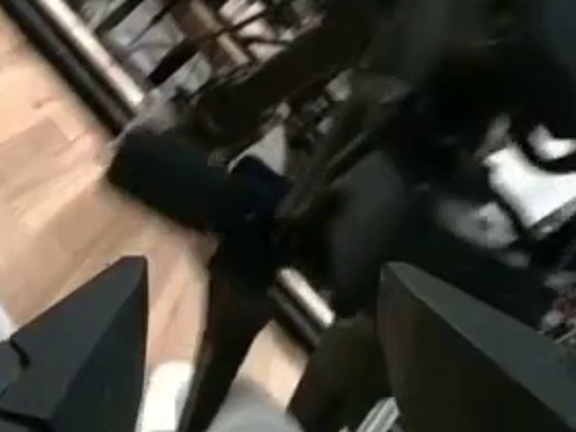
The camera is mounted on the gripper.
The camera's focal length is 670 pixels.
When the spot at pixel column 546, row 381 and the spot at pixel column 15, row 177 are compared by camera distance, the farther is the spot at pixel column 15, row 177.
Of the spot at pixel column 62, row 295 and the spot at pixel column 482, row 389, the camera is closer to the spot at pixel column 482, row 389.
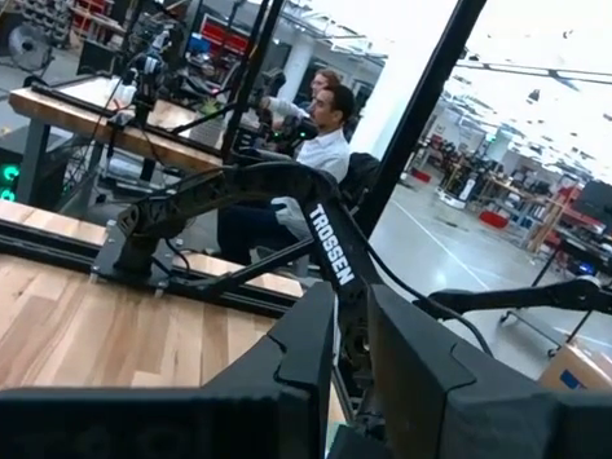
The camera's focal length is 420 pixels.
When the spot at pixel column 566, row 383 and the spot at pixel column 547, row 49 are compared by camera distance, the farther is the spot at pixel column 547, row 49.
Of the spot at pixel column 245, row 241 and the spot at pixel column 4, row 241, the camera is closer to the spot at pixel column 4, row 241.
